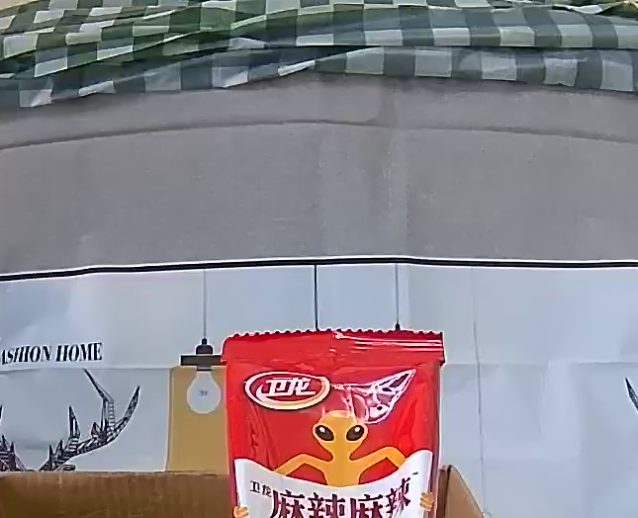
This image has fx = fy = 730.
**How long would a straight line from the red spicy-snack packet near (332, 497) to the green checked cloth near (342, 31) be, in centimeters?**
58.7

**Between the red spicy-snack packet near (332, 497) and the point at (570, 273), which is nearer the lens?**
red spicy-snack packet near (332, 497)

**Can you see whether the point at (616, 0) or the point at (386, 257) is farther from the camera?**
point at (616, 0)

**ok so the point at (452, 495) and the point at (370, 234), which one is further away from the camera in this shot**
point at (370, 234)

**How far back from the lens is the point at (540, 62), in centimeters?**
65.8

